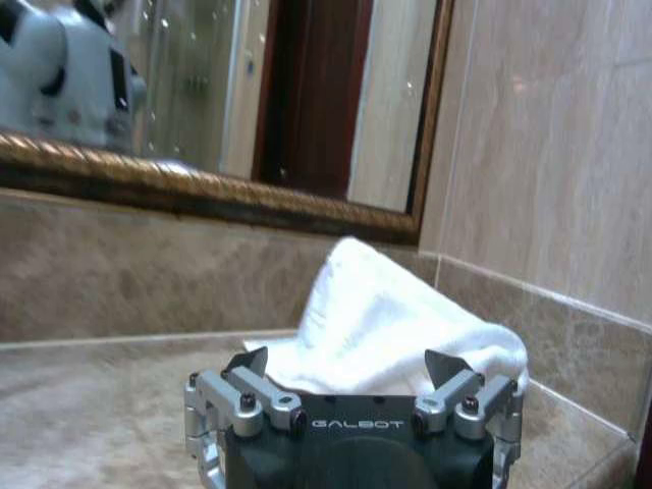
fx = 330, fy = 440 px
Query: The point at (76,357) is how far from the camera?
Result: Its depth is about 36.4 cm.
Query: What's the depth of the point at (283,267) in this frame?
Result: Roughly 52.6 cm from the viewpoint.
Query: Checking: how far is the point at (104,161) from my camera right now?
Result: I'd estimate 38.0 cm.
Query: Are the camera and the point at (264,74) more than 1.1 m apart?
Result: yep
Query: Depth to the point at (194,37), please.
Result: Close to 206.3 cm.
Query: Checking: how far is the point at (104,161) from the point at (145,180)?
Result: Looks like 4.3 cm.
